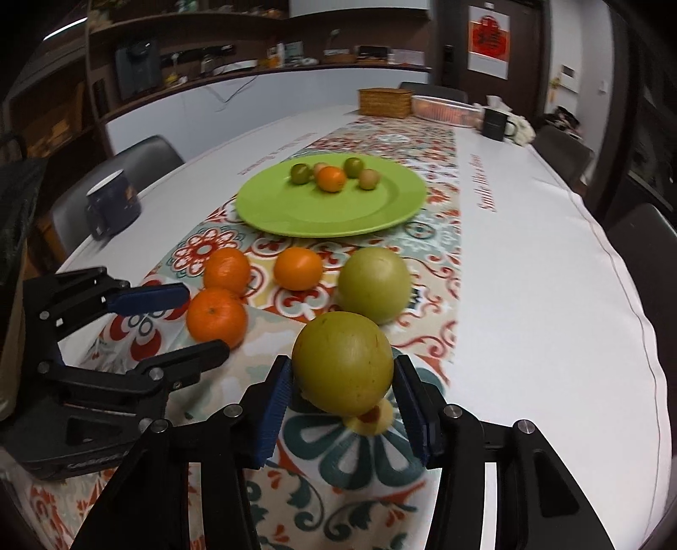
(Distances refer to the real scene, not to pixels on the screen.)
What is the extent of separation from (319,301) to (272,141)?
503mm

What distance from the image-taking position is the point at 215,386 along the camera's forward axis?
142 millimetres

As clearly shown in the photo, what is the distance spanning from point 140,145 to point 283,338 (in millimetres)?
641

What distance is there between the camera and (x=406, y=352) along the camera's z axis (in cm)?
15.8

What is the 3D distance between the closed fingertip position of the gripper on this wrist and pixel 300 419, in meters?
0.041

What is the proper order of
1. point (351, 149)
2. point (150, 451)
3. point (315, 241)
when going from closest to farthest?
point (150, 451), point (315, 241), point (351, 149)

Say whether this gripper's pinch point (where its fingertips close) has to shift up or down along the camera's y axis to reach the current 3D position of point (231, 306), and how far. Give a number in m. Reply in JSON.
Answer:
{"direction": "up", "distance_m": 0.028}

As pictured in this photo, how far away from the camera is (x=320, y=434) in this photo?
0.408ft

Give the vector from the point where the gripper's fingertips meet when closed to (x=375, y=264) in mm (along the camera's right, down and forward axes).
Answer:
(18, -52, 22)

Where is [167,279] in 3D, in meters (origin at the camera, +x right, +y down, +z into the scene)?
(-0.168, -0.012, 0.211)

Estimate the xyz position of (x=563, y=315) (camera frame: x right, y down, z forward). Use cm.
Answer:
(19.5, 2.1, 16.8)

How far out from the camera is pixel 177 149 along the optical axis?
84.9cm

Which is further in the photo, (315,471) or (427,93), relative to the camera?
(427,93)

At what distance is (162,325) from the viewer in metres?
0.175

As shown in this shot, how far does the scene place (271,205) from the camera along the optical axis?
10.81 inches

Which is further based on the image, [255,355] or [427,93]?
[427,93]

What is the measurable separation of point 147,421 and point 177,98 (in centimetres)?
124.6

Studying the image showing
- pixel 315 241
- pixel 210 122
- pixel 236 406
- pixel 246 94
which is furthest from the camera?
pixel 246 94

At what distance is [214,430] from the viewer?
6.4cm

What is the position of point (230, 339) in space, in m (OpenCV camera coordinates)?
(-0.067, 0.029, 0.145)

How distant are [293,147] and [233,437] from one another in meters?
0.518

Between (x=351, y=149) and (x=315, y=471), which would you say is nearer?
(x=315, y=471)

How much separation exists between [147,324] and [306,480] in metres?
0.176

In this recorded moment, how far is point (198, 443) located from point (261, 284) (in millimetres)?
150

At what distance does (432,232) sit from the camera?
0.796 ft

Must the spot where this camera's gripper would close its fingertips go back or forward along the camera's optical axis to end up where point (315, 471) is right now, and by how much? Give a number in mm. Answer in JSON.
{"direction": "back", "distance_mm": 19}

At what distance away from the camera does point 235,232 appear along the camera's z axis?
0.255 metres
